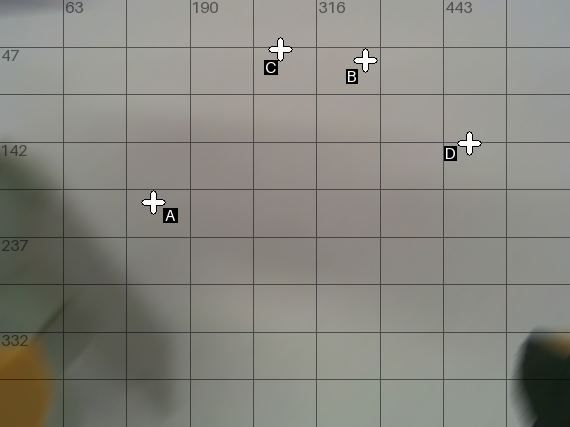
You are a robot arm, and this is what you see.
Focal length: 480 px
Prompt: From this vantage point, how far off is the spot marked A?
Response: 401 millimeters

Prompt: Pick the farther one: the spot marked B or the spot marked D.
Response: the spot marked B

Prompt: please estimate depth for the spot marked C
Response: 458 millimeters

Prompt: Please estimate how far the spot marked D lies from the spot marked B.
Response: 128 millimeters

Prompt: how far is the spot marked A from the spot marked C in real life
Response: 192 millimeters

